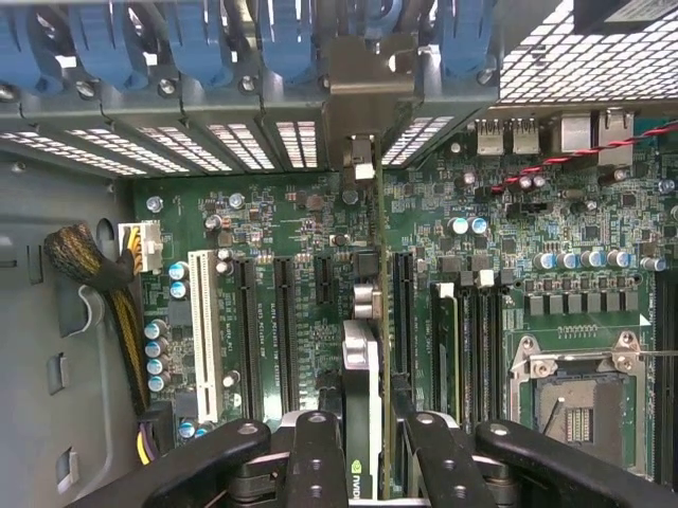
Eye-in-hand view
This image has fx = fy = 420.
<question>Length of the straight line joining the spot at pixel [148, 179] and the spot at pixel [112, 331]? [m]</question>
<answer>0.078 m</answer>
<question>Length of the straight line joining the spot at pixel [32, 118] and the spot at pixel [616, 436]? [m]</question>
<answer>0.294 m</answer>
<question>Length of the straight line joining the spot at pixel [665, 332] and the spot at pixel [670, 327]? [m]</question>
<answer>0.004 m</answer>
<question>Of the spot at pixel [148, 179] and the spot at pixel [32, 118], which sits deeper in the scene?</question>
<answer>the spot at pixel [148, 179]</answer>
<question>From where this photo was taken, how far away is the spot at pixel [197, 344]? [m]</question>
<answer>0.205 m</answer>
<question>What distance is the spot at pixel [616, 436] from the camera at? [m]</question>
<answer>0.227 m</answer>
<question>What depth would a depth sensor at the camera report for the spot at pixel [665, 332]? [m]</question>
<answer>0.224 m</answer>
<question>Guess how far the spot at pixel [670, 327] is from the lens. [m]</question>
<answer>0.225 m</answer>
